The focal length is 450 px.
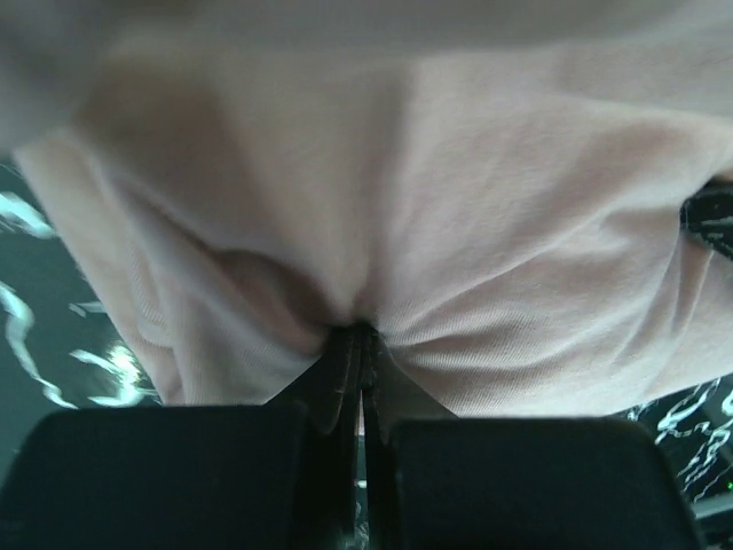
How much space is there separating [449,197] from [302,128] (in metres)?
0.040

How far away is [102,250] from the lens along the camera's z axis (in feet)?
0.367

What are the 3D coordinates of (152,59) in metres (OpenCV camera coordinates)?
(-0.042, -0.043, 0.086)

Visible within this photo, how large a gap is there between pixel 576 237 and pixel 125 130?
118 millimetres

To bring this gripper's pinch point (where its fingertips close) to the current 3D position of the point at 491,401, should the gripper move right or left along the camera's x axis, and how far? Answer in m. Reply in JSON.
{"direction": "right", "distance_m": 0.042}

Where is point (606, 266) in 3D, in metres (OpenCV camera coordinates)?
(0.072, -0.004, 0.133)

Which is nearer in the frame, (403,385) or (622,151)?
(403,385)

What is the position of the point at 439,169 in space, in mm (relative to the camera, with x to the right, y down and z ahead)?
(17, -27, 109)

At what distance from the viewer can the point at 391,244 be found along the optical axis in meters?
0.118

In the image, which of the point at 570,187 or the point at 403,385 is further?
the point at 570,187

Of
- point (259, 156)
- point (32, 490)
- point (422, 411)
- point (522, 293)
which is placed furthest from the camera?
point (522, 293)

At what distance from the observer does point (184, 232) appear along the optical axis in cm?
10.8

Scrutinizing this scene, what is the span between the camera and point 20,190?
101mm

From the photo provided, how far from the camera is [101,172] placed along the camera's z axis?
0.097 meters

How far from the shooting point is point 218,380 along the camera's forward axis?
0.130m

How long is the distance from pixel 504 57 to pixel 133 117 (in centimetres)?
8.0

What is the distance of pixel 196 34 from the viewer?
0.084 meters

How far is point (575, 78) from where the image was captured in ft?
0.340

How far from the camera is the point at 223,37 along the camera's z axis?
8.5cm

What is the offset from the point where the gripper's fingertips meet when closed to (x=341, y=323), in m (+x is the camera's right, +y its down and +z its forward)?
(-0.006, -0.006, -0.019)

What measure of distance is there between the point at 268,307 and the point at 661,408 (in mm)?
242

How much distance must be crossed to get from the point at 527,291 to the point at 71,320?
13.3cm

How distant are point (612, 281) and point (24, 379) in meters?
0.184

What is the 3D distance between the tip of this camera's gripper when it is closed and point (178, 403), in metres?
0.066

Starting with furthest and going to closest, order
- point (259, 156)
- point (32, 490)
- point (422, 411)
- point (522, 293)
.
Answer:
point (522, 293)
point (259, 156)
point (422, 411)
point (32, 490)

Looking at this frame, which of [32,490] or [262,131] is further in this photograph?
[262,131]

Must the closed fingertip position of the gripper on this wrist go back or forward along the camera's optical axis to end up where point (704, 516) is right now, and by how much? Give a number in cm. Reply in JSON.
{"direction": "forward", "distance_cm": 28.0}
